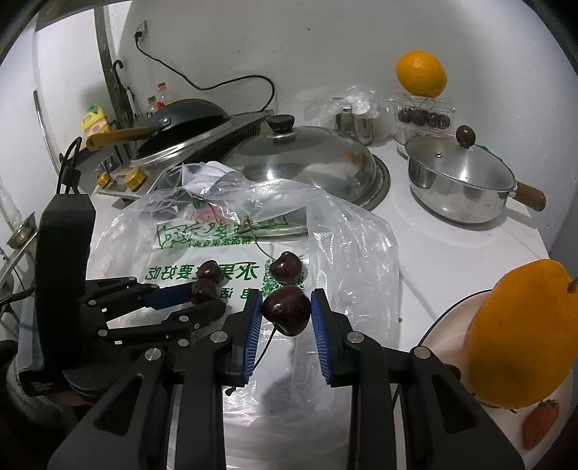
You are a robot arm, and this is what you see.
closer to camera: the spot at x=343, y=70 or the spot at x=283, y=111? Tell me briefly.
Should be the spot at x=343, y=70.

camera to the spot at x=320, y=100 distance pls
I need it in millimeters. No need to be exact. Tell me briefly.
The depth is 501 mm.

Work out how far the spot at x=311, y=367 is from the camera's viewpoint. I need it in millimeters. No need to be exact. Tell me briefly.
Maybe 139 mm.

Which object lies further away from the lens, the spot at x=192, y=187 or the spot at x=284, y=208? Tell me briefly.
The spot at x=192, y=187 is the farther one.

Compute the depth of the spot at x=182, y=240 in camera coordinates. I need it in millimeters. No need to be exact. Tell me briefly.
I'd estimate 266 mm.

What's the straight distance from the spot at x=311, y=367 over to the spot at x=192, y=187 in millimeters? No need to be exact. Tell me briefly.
About 228 mm, straight-line.

